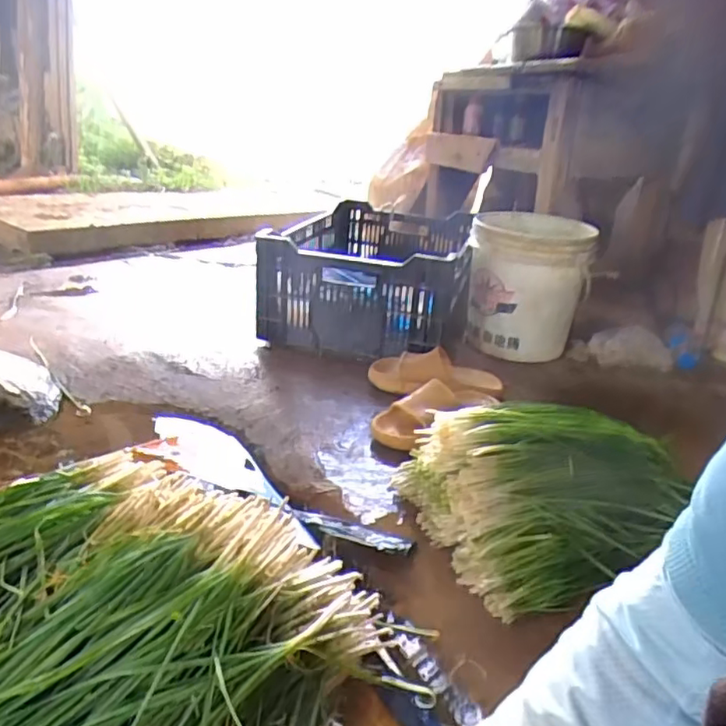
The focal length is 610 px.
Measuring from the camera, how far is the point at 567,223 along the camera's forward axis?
1371mm

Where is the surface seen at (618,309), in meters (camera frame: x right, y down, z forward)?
(0.754, -0.158, 1.791)

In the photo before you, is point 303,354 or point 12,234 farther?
point 12,234

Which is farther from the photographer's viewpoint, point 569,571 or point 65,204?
point 65,204

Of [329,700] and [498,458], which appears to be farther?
[498,458]

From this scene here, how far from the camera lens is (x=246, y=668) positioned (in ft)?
1.810

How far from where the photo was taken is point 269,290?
125.1 centimetres

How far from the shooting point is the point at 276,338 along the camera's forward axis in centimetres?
129.3

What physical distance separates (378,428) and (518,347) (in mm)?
547

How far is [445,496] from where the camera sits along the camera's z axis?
0.748 metres

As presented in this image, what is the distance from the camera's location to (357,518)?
2.783 feet

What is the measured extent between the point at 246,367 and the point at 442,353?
1.290ft

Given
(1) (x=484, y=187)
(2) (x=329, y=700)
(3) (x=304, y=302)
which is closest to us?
(2) (x=329, y=700)

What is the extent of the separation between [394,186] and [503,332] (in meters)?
1.007

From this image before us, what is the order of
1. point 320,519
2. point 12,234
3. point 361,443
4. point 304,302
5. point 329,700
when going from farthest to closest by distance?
1. point 12,234
2. point 304,302
3. point 361,443
4. point 320,519
5. point 329,700

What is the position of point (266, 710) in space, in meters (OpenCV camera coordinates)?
(-0.092, 0.330, 0.576)

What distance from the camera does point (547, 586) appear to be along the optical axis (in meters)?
0.692

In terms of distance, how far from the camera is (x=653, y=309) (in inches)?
72.98

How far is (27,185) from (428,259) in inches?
66.01

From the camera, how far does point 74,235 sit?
2036 mm

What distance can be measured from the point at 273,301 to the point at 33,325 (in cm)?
52.8

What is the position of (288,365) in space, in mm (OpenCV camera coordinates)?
(-146, 5, 1191)

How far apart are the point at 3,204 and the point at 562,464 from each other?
2101 millimetres
